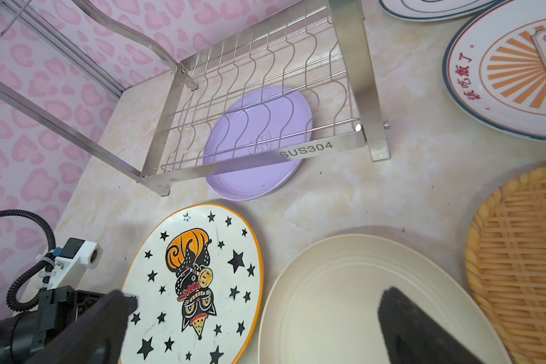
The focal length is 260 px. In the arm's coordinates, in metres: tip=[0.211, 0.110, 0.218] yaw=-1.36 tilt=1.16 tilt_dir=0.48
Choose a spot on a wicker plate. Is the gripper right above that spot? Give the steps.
Wicker plate: at (543, 232)
Spot straight below the gripper: (361, 331)
Error right in the picture: about 0.155 m
Error up in the picture: about 0.057 m
Picture right, in the arm's axes = (cos(yaw), sin(yaw)) = (cos(-1.36), sin(-1.36)) = (0.209, -0.978)
Picture up, in the arm's axes = (-sin(yaw), cos(yaw)) = (0.978, 0.209)
Move = error right * picture right + error up * picture up = 0.155 * (0.209, -0.978) + 0.057 * (0.978, 0.209) = (0.088, -0.140) m
Target = tip + move = (0.211, 0.110) + (0.088, -0.140) = (0.299, -0.030) m
Distance to move = sqrt(0.088^2 + (-0.140)^2) = 0.165 m
Lined up (within 0.02 m)? 0.165 >= 0.02, so no
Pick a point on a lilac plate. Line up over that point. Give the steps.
Lilac plate: at (249, 126)
Spot straight below the gripper: (361, 331)
Error right in the picture: about -0.116 m
Error up in the picture: about 0.285 m
Picture right, in the arm's axes = (cos(yaw), sin(yaw)) = (cos(-1.36), sin(-1.36)) = (0.209, -0.978)
Picture up, in the arm's axes = (-sin(yaw), cos(yaw)) = (0.978, 0.209)
Move = error right * picture right + error up * picture up = -0.116 * (0.209, -0.978) + 0.285 * (0.978, 0.209) = (0.254, 0.173) m
Target = tip + move = (0.211, 0.110) + (0.254, 0.173) = (0.465, 0.283) m
Distance to move = sqrt(0.254^2 + 0.173^2) = 0.307 m
Lined up to begin with (within 0.02 m)? 0.307 >= 0.02, so no
